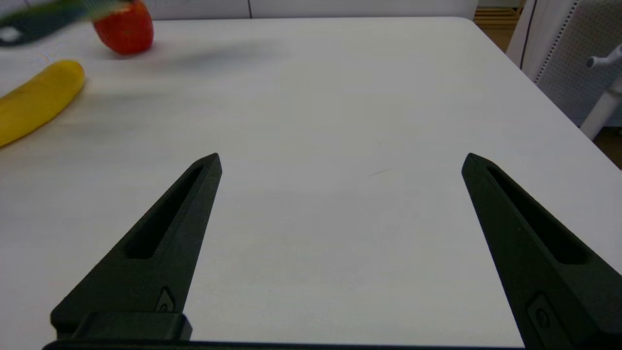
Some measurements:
> Find the depth of point (x=44, y=249). Tell me briefly.
About 24.6 cm.
> Find the depth of point (x=229, y=19). Tell me briefly.
About 62.6 cm.
> Find the depth of point (x=190, y=31). Tell me briefly.
About 58.4 cm.
> Find the depth of point (x=42, y=280). Tell me briefly.
About 22.9 cm.
> Find the depth of point (x=56, y=96). Tell me briefly.
About 36.7 cm.
> Find the depth of point (x=516, y=173). Tell me briefly.
About 30.3 cm.
> How far does point (x=449, y=87) lie from the point of view of this shot? Tell me briefly.
Approximately 41.9 cm.
